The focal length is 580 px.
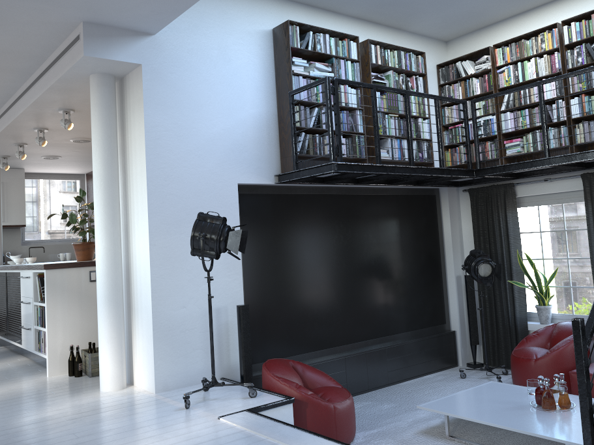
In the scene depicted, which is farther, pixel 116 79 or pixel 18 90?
pixel 18 90

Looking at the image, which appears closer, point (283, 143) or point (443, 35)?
point (283, 143)

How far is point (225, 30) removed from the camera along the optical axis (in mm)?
5900

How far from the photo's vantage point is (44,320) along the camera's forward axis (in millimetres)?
6434

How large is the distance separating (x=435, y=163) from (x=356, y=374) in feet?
9.89

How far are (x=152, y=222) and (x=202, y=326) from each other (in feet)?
3.62

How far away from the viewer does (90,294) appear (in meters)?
6.54

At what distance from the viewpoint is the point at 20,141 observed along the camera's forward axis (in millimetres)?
8439

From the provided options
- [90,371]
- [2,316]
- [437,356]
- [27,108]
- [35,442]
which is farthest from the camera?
[2,316]

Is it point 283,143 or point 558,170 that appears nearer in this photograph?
point 283,143

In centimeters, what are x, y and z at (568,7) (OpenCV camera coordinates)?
(323, -256, 678)

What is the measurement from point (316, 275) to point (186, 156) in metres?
2.06

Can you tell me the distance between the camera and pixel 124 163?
568 centimetres

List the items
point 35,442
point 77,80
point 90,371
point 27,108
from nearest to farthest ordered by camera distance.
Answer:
point 35,442 < point 77,80 < point 90,371 < point 27,108

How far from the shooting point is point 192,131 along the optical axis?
560 cm

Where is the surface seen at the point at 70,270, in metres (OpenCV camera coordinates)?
(-2.51, 0.52, 6.43)

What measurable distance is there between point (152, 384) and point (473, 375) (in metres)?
4.10

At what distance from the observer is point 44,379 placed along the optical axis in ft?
20.1

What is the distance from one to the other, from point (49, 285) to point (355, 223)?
3.52m

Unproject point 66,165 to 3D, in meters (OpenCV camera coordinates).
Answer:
(-4.35, -1.09, 10.89)

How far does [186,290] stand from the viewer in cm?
545

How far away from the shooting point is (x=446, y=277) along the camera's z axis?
800 centimetres

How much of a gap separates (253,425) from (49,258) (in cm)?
886
